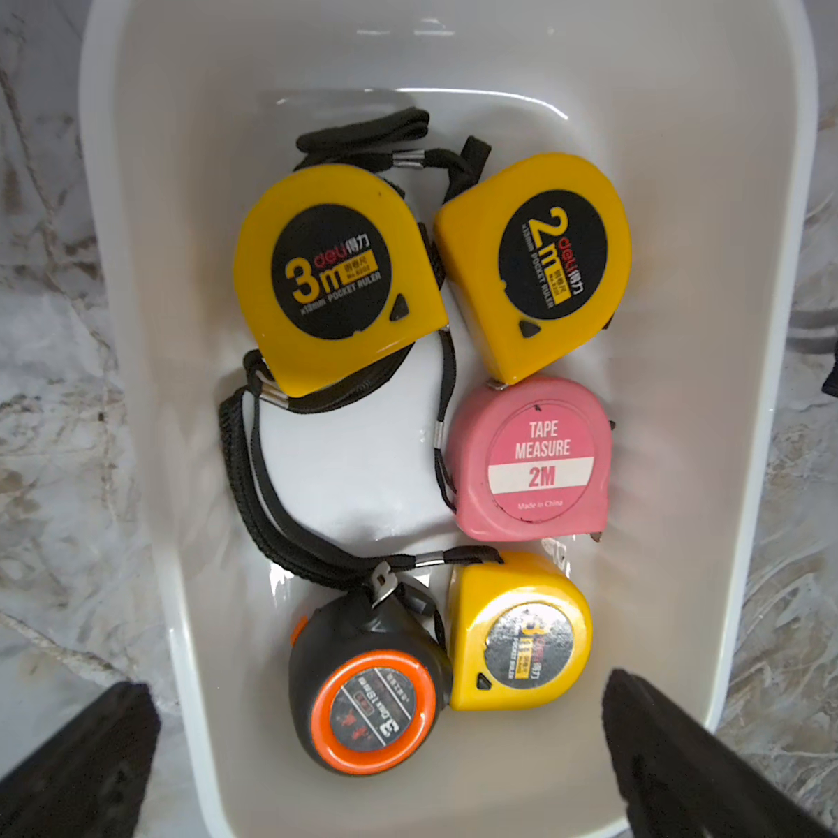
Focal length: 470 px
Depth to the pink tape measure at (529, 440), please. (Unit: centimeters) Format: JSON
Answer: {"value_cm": 16.6}
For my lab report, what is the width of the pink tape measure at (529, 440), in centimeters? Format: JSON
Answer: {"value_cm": 6.1}
